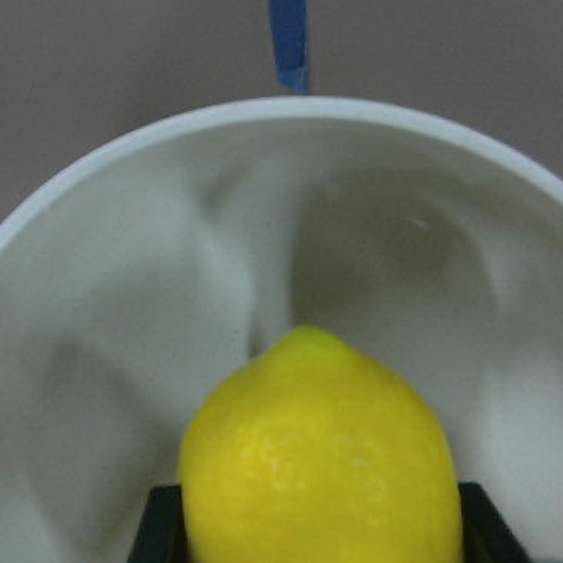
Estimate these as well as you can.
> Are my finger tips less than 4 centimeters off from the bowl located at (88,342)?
No
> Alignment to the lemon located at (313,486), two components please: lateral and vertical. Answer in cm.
Left: 0 centimeters / up: 2 centimeters
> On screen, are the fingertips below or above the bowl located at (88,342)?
Below
